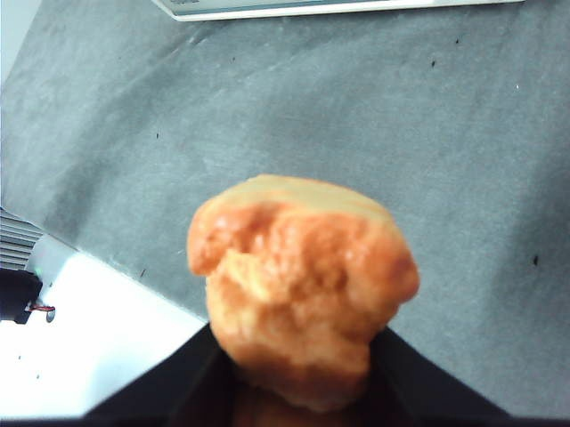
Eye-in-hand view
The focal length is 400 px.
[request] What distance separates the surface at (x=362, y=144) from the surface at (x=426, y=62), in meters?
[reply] around 0.078 m
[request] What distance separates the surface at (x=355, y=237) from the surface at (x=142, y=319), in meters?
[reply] around 0.372 m
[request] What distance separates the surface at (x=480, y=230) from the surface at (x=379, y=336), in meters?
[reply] around 0.196 m
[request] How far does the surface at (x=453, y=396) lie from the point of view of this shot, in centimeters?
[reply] around 7.1 cm
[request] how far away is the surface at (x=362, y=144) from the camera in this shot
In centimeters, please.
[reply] around 32.3 cm
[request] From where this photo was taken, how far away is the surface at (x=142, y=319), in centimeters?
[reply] around 40.0 cm
